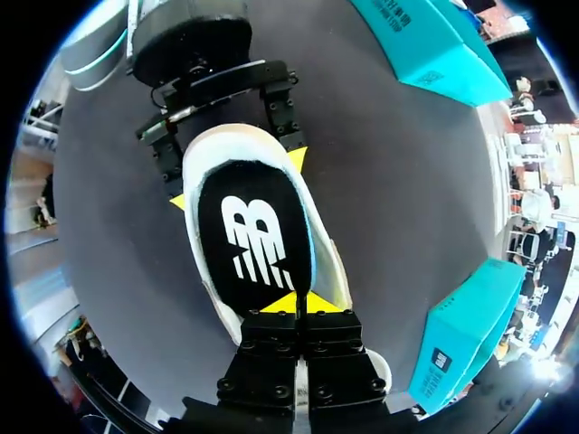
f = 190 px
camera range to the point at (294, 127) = 138 millimeters
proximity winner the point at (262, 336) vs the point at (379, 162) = The point at (262, 336)
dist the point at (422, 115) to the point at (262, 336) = 346 millimeters
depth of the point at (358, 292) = 233 millimeters
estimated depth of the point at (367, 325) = 245 millimeters
